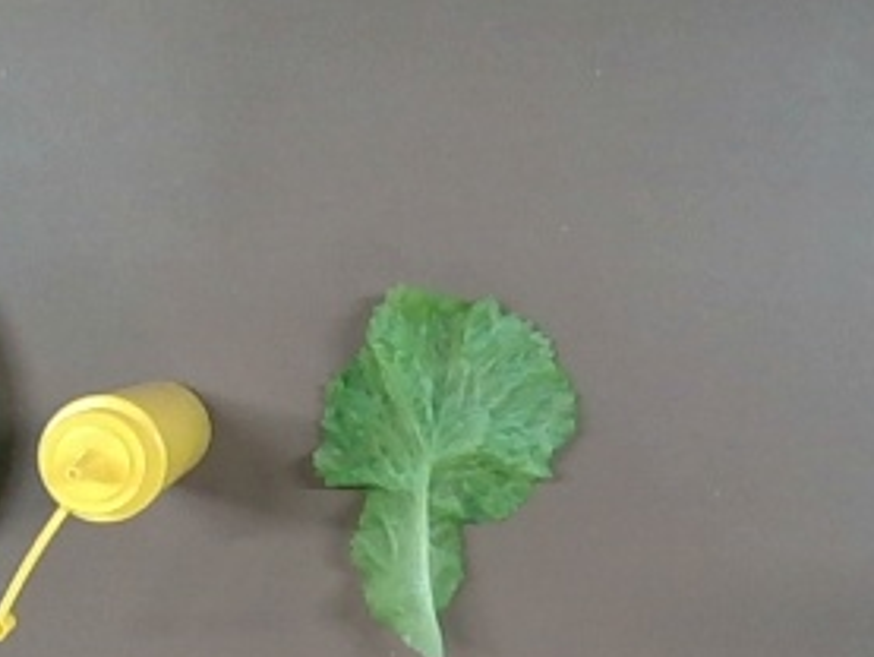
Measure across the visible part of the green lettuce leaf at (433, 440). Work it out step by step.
True span ~ 14.0 cm
Opposite edges: (357, 571), (507, 315)
Span in pixels = sqrt((507 - 357)**2 + (571 - 315)**2) = 297 px
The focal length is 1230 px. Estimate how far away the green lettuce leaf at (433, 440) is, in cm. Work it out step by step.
Depth = focal length * true span / span in pixels = 1230 * 14.0 / 297 = 58.0 cm
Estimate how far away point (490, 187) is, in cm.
57.5
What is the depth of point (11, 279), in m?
0.58
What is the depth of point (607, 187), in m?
0.57
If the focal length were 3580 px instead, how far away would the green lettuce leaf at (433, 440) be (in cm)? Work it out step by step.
Depth = focal length * true span / span in pixels = 3580 * 14.0 / 297 = 168.8 cm
